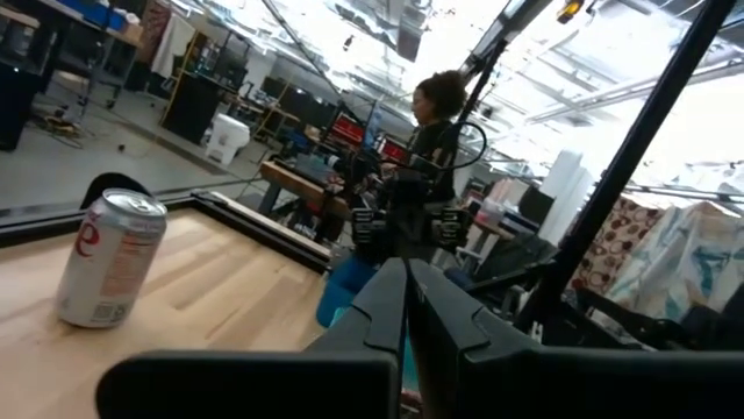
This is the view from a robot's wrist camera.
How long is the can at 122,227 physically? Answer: 13.0 centimetres
